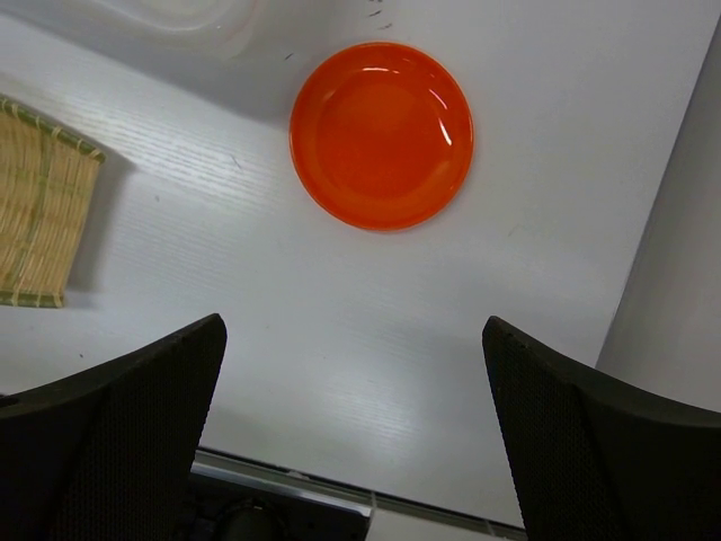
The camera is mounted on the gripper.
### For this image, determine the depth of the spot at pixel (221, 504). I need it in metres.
~0.382 metres

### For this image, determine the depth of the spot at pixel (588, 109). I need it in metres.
~0.385 metres

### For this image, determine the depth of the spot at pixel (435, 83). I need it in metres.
~0.362 metres

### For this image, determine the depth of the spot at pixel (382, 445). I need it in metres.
~0.399 metres

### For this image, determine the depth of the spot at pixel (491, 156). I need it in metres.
~0.382 metres

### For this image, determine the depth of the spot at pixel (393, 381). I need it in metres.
~0.394 metres

